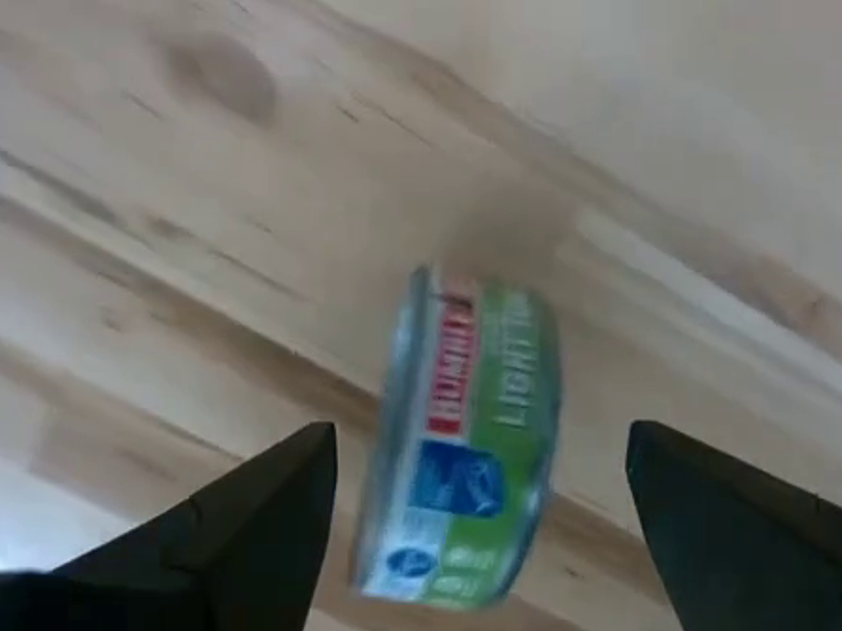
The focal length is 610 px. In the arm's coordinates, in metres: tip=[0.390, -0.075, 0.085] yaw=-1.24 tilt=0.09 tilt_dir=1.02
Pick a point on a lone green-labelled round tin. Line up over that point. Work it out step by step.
Lone green-labelled round tin: at (465, 448)
Going straight down, the gripper lands at: (488, 414)
Offset right in the image ≈ -0.005 m
Offset up in the image ≈ -0.006 m
Image right, in the arm's axes = (cos(yaw), sin(yaw)) = (cos(-1.24), sin(-1.24)) = (0.325, -0.946)
Image up, in the arm's axes = (-sin(yaw), cos(yaw)) = (0.946, 0.325)
Move = offset right × image right + offset up × image up = -0.005 × (0.325, -0.946) + (-0.006) × (0.946, 0.325) = (-0.007, 0.003) m
Goal = tip + move = (0.390, -0.075) + (-0.007, 0.003) = (0.383, -0.072) m
Distance to move = √((-0.007)² + 0.003²) = 0.008 m
Lined up before the move (within 0.02 m)? 0.008 < 0.02, so yes
